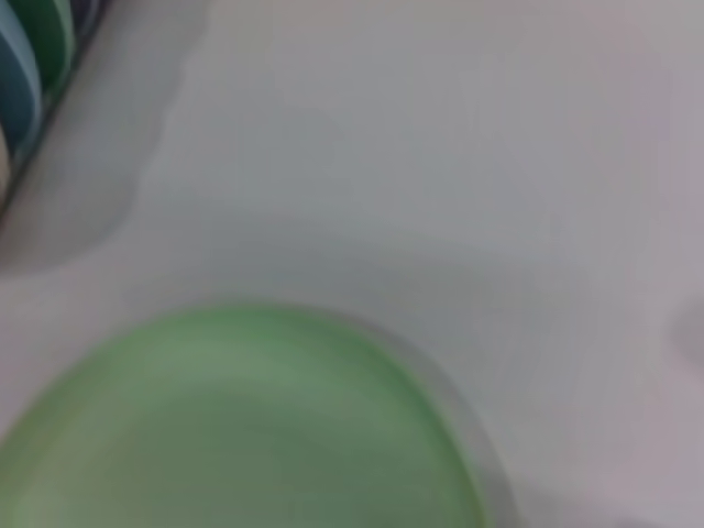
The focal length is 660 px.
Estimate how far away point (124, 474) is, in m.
0.32
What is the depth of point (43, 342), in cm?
35.7
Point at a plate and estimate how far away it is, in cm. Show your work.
Position in the image: (238, 415)
Opposite edges: (26, 416), (439, 416)
Size in pixels = 439 - 26 = 413 px
True size ≈ 20.0 cm
Distance = focal length × true size / size in pixels = 660 × 20.0 / 413 = 32.0 cm
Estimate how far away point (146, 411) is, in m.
0.33
